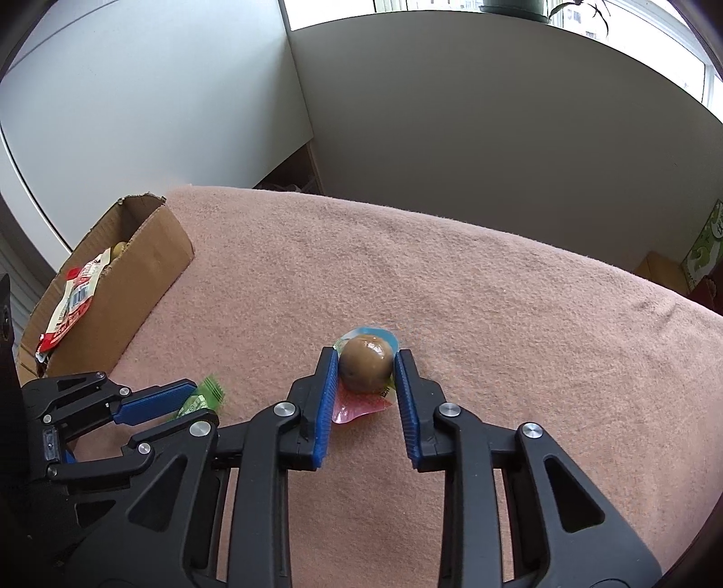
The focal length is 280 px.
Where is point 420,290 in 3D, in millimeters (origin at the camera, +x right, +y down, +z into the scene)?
(35, 3, 165)

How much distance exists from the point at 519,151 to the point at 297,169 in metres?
0.591

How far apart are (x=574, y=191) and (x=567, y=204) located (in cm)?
3.8

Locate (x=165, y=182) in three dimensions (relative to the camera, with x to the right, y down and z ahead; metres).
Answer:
(-0.335, -0.174, 0.361)

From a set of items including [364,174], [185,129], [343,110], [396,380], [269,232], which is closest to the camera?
[396,380]

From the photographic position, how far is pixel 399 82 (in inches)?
18.40

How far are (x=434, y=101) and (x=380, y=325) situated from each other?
1.743ft

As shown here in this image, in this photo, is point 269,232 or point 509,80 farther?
point 509,80

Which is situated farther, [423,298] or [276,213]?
[276,213]

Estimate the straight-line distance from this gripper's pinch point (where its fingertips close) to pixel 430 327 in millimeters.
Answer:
44

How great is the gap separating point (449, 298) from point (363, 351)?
70 millimetres

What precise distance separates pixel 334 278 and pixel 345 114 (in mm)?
572

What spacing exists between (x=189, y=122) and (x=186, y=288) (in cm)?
36.4

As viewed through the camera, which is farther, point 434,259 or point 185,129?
point 185,129

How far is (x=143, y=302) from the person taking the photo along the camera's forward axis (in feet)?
0.592

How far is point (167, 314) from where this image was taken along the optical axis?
186mm

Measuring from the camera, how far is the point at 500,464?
6.4 centimetres

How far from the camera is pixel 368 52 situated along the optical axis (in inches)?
17.14

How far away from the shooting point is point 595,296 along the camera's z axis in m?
0.139

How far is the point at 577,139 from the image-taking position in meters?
0.373

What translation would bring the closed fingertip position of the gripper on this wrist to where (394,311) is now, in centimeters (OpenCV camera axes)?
(1.7, -2.1, 3.1)

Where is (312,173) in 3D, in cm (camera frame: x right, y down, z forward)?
(-14.8, -32.9, 76.8)

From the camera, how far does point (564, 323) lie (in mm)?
134

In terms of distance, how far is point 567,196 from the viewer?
47.7cm

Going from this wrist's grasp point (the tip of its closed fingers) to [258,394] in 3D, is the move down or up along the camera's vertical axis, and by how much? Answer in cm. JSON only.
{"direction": "down", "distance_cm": 2.4}

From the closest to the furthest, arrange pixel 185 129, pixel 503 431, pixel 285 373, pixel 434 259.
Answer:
pixel 503 431 < pixel 285 373 < pixel 434 259 < pixel 185 129

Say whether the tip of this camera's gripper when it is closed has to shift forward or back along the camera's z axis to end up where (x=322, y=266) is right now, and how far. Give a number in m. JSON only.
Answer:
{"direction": "forward", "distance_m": 0.061}
